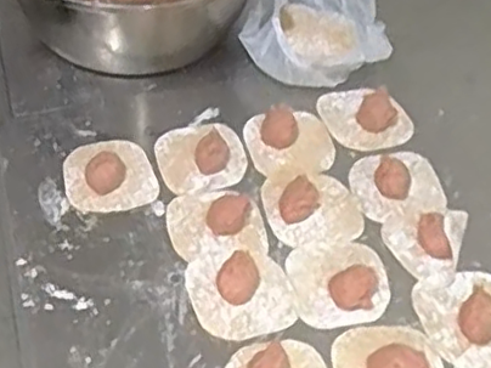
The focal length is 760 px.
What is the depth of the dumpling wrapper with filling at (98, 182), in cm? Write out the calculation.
Endpoints: (63, 182), (159, 182)
Physical size ≈ 8.3 cm
Size in pixels = 159 - 63 = 96 px
Depth = focal length × physical size / size in pixels = 760 × 8.3 / 96 = 65.7 cm
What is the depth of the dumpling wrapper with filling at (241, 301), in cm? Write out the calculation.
Endpoints: (187, 295), (293, 295)
Physical size ≈ 8.1 cm
Size in pixels = 293 - 187 = 106 px
Depth = focal length × physical size / size in pixels = 760 × 8.1 / 106 = 58.1 cm
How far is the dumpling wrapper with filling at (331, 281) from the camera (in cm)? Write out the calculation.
Endpoints: (290, 286), (389, 286)
Physical size ≈ 7.7 cm
Size in pixels = 389 - 290 = 99 px
Depth = focal length × physical size / size in pixels = 760 × 7.7 / 99 = 59.1 cm
